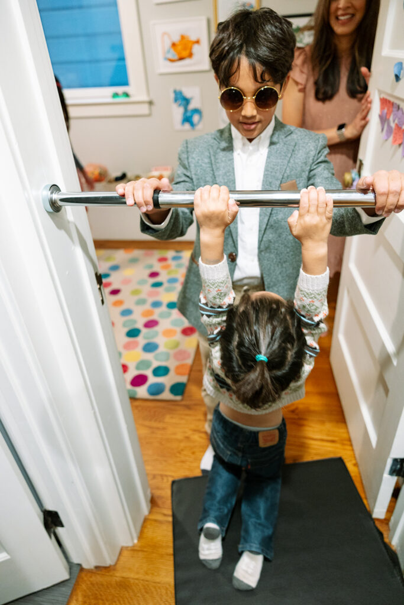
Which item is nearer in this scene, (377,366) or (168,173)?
(377,366)

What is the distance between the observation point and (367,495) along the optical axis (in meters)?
1.27

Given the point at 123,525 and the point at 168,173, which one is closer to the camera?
the point at 123,525

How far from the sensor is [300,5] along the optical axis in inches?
63.9

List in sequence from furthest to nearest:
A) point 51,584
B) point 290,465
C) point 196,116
point 196,116
point 290,465
point 51,584

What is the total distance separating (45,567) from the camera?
1.06 meters

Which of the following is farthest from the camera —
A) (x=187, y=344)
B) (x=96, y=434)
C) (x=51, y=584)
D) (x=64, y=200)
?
(x=187, y=344)

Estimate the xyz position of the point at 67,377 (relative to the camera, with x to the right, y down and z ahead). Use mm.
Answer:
(-284, 159, 829)

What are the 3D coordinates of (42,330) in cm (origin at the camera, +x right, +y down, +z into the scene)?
(-31, 5, 76)

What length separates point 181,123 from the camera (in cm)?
248

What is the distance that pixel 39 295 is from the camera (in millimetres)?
726

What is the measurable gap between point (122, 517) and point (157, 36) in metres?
2.41

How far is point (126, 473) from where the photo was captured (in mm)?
1107

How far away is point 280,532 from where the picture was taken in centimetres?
117

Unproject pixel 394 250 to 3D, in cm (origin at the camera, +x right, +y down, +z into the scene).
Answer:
(51, -14, 104)

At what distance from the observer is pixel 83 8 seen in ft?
7.56

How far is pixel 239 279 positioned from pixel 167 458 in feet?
2.57

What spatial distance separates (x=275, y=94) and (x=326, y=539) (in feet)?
3.90

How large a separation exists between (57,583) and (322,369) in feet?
4.12

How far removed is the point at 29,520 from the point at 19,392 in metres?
0.38

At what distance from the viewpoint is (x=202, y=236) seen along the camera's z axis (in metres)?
0.73

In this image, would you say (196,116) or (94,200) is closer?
(94,200)

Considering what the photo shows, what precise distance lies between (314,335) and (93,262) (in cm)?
51
